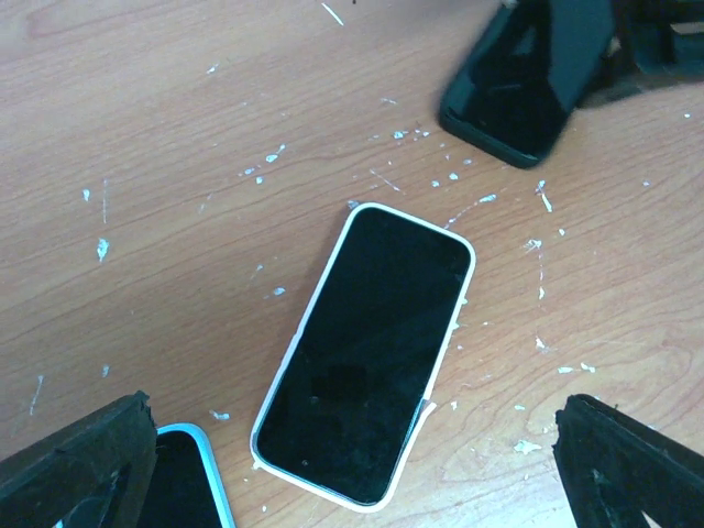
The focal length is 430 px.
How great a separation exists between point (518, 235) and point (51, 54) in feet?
1.09

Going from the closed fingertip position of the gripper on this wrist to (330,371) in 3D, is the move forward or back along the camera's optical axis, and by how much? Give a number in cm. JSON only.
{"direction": "forward", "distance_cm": 12.7}

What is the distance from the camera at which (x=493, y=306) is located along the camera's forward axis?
0.24 m

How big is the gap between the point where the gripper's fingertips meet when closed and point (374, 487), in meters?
0.13

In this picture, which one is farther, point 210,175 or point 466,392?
point 210,175

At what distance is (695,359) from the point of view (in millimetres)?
232

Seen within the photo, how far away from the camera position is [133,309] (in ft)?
0.80

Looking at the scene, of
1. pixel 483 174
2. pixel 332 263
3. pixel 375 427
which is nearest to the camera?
pixel 375 427

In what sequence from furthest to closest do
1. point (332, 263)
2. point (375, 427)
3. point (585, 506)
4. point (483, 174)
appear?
point (483, 174) → point (332, 263) → point (375, 427) → point (585, 506)

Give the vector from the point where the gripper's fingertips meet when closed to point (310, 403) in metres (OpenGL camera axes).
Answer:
(-0.020, -0.035, -0.123)

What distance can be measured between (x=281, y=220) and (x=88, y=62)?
17.9 centimetres

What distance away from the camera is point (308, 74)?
0.933ft

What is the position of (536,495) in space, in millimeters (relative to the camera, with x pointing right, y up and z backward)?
(95, -116, -214)

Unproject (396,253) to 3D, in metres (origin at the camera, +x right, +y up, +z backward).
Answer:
(0.027, 0.007, -0.238)

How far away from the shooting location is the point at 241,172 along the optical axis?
0.870 feet

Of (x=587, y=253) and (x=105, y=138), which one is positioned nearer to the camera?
(x=587, y=253)

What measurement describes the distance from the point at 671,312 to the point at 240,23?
0.33 meters

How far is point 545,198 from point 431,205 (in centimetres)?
6.9

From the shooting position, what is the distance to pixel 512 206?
0.26 metres

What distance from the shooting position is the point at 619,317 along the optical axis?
23.9cm

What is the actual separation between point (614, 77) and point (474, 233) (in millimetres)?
102

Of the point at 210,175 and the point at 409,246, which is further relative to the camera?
the point at 210,175

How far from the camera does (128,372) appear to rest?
0.23 metres

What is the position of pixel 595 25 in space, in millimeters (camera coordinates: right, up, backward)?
(165, 159, -283)

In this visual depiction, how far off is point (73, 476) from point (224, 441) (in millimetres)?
166

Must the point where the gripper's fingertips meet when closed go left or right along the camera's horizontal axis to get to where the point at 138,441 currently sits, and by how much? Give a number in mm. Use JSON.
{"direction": "left", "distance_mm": 45}

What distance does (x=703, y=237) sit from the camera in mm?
251
